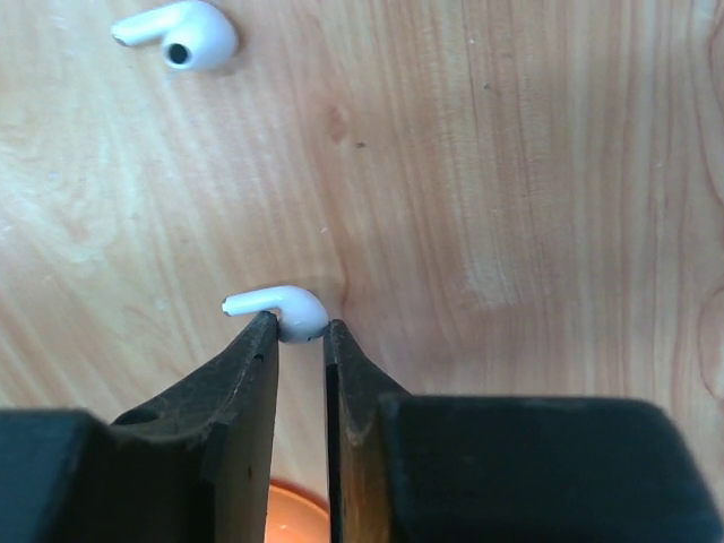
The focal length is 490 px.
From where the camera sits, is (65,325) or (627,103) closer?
(627,103)

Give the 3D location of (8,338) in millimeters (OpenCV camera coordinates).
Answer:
(-132, 25, 170)

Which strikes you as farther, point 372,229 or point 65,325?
point 65,325

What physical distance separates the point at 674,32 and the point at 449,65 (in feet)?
0.171

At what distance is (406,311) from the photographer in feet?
0.521

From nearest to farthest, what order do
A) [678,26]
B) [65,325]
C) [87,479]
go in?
[87,479]
[678,26]
[65,325]

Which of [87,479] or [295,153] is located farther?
[295,153]

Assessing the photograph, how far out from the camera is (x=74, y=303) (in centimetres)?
16.2

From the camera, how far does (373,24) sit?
0.120 meters

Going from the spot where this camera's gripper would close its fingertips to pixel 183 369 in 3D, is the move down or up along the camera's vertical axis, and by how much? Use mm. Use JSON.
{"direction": "down", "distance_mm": 19}

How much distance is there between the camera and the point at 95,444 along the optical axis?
0.104 ft

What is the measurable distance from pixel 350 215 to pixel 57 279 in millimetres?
104

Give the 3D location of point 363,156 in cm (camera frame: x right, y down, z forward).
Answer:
(0.0, -3.2, 13.5)

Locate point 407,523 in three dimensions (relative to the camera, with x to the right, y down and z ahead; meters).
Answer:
(0.003, 0.015, 0.030)

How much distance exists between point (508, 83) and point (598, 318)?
3.11 inches

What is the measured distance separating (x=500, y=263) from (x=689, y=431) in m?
0.097

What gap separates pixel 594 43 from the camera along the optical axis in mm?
121

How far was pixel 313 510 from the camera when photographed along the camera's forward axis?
0.196 ft

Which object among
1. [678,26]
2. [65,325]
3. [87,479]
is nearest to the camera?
[87,479]

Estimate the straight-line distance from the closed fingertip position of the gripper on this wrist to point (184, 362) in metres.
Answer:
0.054

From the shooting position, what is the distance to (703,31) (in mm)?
120

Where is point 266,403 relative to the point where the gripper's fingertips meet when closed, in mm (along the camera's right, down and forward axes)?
(3, 5, -66)

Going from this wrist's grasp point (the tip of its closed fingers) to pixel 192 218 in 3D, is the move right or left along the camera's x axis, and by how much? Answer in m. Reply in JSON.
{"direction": "left", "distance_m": 0.033}

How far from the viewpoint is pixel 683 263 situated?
0.486 ft

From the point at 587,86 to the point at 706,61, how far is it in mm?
27

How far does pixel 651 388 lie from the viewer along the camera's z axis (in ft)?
0.558

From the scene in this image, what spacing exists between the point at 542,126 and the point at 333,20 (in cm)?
6.0
